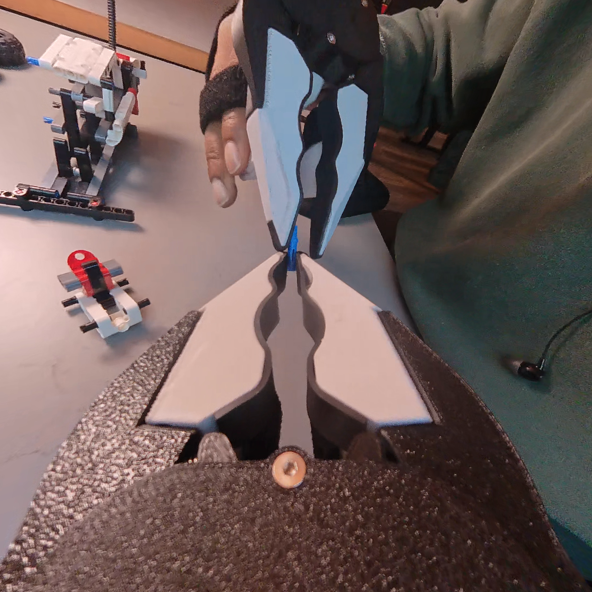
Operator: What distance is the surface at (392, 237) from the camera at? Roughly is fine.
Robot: Approximately 15 inches.
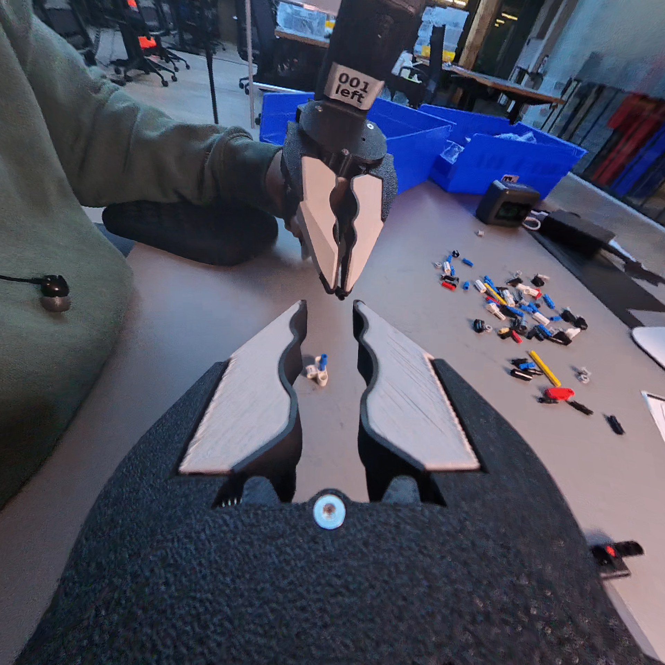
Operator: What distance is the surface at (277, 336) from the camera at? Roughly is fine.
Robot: Approximately 4 inches.
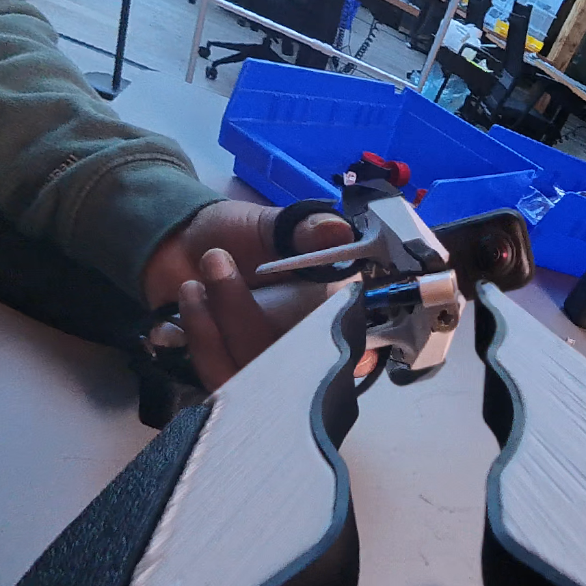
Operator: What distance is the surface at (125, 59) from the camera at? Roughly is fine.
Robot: Approximately 119 inches.
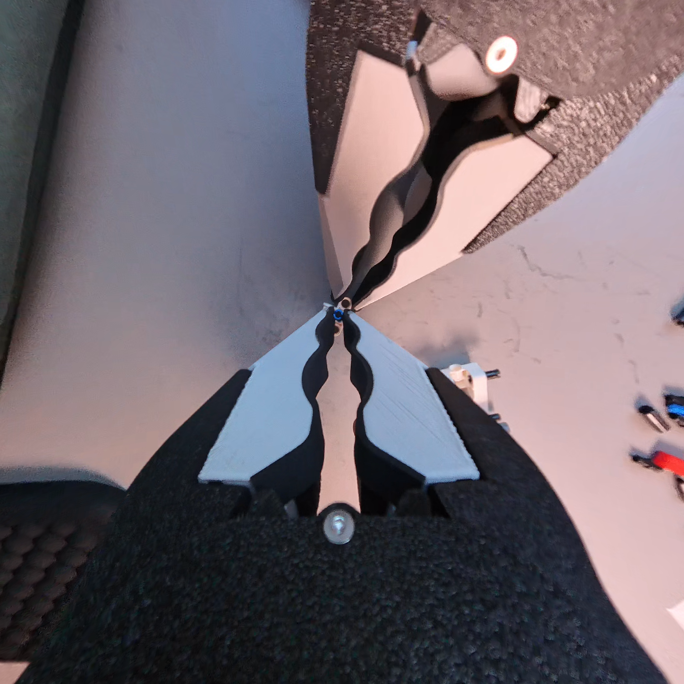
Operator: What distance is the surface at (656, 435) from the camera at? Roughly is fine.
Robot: Approximately 7 inches.
